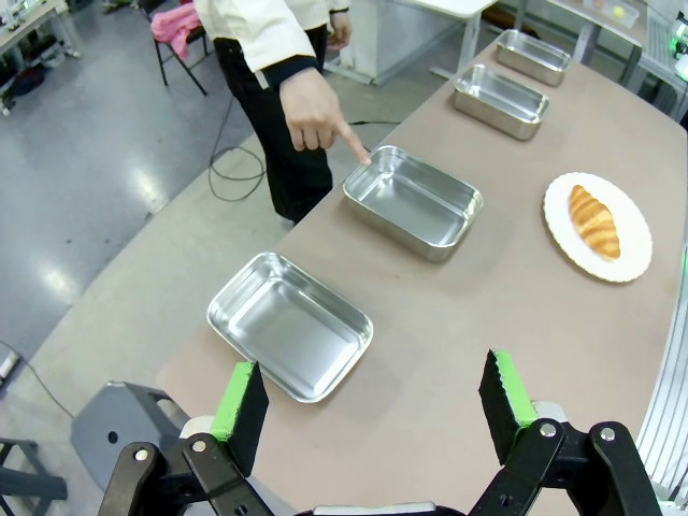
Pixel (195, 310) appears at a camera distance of 5.0 ft.
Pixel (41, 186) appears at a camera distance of 6.4 ft.
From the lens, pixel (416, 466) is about 1.3 ft away.
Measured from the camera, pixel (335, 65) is 7.4 ft away.
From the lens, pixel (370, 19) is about 6.0 ft away.
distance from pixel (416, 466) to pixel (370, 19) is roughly 6.9 ft
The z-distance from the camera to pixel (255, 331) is 1.6 ft.
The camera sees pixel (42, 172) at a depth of 6.6 ft.
